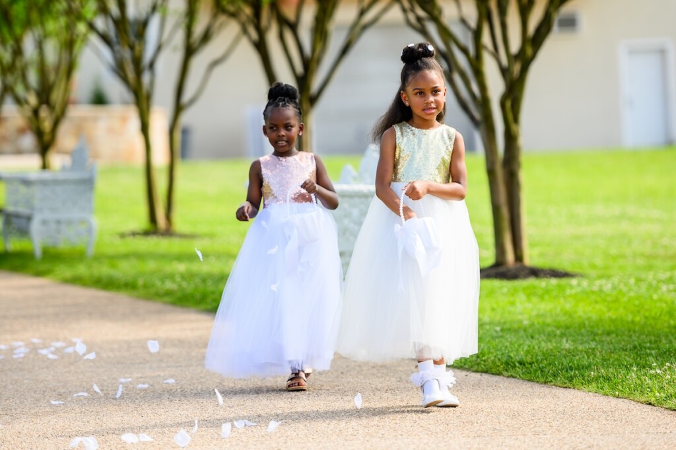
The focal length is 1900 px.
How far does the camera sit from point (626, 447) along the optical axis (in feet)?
23.6

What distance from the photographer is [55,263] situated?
20483 millimetres

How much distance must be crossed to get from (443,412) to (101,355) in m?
3.69

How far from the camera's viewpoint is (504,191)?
1641cm

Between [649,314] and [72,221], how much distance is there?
1000cm

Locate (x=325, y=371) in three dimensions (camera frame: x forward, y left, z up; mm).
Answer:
(10460, 67, -803)

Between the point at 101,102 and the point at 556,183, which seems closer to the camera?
the point at 556,183

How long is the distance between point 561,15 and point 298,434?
4061 cm

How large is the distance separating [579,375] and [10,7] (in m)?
20.5

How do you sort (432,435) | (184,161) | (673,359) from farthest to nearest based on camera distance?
(184,161), (673,359), (432,435)

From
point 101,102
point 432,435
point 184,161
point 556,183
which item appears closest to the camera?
point 432,435

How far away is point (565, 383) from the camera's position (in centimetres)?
930

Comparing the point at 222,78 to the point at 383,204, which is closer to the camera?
the point at 383,204

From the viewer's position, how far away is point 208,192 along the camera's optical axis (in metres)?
34.7

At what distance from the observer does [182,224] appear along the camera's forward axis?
28062 millimetres

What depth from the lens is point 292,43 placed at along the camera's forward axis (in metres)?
48.2

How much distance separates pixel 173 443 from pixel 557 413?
171 centimetres

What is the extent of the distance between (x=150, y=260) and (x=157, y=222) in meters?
4.53

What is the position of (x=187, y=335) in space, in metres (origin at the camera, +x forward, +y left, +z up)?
(12.77, 1.01, -0.74)

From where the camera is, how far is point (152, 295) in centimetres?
1638

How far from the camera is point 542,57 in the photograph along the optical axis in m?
47.9

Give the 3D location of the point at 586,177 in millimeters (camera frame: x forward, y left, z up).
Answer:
(35030, -4580, 876)

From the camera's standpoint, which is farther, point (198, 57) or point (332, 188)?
point (198, 57)
